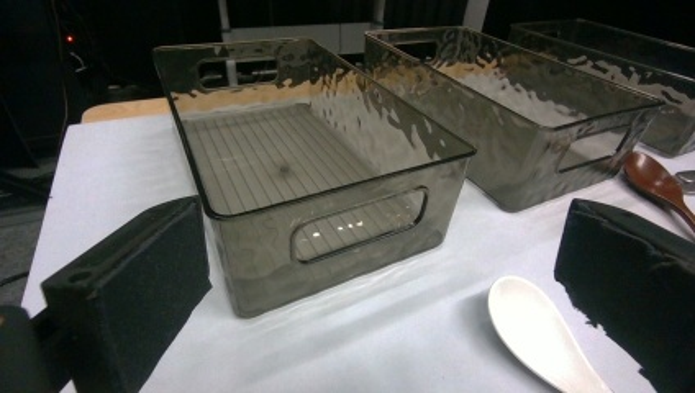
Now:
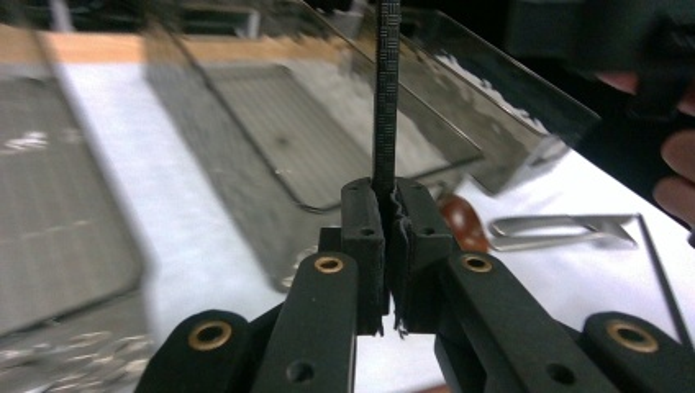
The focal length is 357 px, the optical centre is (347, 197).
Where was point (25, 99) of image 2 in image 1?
[307, 113]
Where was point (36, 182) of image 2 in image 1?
[335, 153]
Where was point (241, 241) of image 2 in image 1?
[468, 184]
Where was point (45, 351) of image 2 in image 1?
[434, 184]
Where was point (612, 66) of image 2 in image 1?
moved
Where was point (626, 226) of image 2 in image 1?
out of view
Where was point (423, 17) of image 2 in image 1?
[563, 26]
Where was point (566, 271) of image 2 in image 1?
out of view
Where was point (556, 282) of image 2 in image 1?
out of view
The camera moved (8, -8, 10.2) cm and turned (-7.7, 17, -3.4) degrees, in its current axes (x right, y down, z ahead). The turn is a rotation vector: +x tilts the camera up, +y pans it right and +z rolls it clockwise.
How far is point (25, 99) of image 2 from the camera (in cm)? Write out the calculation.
Same point in image 1: (307, 113)
Lens distortion: small
Without the rotation = (307, 113) rotated by (7.7, -17, 3.4) degrees = (195, 45)
Shift in x = 195 − 25 = 170 px
Pixels from centre = 195 − 347 = -152 px
Depth = (focal length × move right − pixels from centre × move ahead) / shift = (357 × 8 − (-152) × 10.2) / 170 = (2856 − (-1550.4)) / 170 = 4406.4 / 170 = 25.9 cm
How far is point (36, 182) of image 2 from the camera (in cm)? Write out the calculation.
Same point in image 1: (335, 153)
Lens distortion: small
Without the rotation = (335, 153) rotated by (7.7, -17, 3.4) degrees = (227, 95)
Shift in x = 227 − 36 = 191 px
Pixels from centre = 227 − 347 = -120 px
Depth = (focal length × move right − pixels from centre × move ahead) / shift = (357 × 8 − (-120) × 10.2) / 191 = (2856 − (-1224)) / 191 = 4080 / 191 = 21.4 cm
